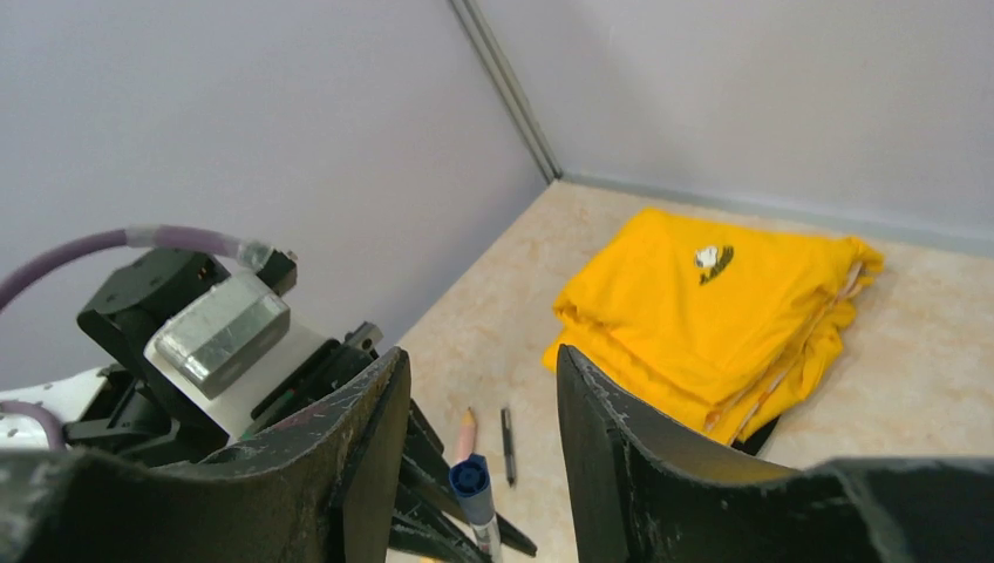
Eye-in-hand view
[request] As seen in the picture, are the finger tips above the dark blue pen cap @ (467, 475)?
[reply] Yes.
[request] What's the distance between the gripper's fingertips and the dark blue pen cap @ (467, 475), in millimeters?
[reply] Around 41 mm, I'd say.
